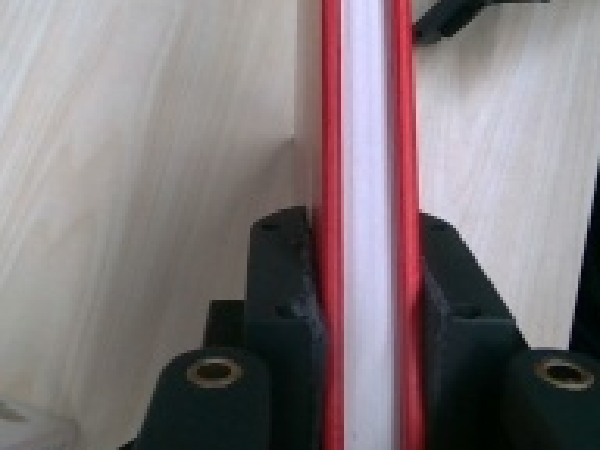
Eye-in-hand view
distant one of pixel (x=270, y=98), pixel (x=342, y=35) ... pixel (x=270, y=98)
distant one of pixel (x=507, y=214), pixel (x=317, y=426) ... pixel (x=507, y=214)
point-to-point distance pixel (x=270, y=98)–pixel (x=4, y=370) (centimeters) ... 18
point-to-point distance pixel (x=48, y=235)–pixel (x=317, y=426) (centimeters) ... 27
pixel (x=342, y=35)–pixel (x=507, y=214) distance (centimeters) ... 26
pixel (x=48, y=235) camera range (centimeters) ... 32
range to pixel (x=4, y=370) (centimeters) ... 30
